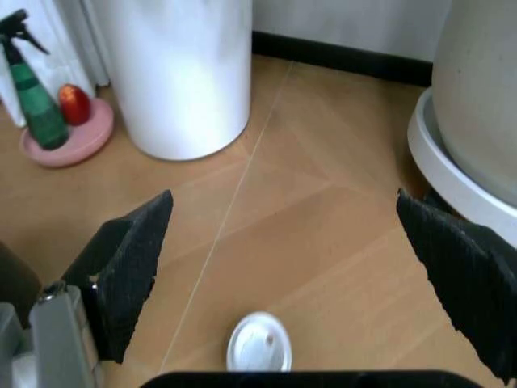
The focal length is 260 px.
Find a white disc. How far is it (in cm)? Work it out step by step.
Position in the image: (261, 343)
Opposite edges: (229, 341), (289, 341)
Apparent span = 289 - 229 = 60 px
Physical span ~ 9.7 cm
Distance = focal length * physical span / apparent span = 260 * 9.7 / 60 = 42.0 cm
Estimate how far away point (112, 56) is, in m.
0.561
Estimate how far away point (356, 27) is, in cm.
84.4
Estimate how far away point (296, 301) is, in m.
0.463
